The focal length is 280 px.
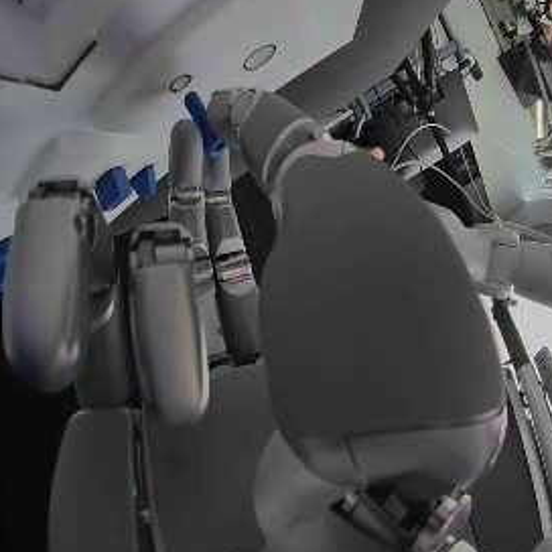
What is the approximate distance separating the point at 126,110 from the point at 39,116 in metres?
0.042

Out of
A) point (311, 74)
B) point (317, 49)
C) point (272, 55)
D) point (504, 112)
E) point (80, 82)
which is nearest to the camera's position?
point (80, 82)

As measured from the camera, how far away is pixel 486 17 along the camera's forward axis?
168.8cm

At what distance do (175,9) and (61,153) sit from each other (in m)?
0.084

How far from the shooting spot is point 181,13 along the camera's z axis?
0.079m

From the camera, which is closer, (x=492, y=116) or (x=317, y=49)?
(x=317, y=49)

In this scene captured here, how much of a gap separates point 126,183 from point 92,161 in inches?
1.27

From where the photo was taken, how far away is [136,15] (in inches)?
2.67

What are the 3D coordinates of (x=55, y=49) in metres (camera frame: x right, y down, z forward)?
(-0.054, -0.039, 0.042)

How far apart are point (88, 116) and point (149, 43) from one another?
44 mm

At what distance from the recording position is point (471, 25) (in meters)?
1.770

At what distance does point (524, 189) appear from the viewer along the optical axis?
7.343 feet

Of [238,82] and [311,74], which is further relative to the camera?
[311,74]

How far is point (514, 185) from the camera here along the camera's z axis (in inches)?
88.90

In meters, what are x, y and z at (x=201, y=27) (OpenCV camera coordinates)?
(-0.031, -0.077, 0.086)

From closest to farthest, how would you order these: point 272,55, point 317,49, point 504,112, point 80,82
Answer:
point 80,82 < point 272,55 < point 317,49 < point 504,112

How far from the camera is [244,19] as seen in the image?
0.096 meters

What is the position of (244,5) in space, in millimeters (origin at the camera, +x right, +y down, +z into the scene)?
(-14, -87, 87)

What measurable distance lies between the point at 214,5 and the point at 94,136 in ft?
0.278

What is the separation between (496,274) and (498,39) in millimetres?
2920

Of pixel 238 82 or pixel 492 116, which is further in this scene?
pixel 492 116

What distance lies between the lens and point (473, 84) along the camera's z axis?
199.1cm

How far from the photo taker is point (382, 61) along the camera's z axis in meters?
0.376
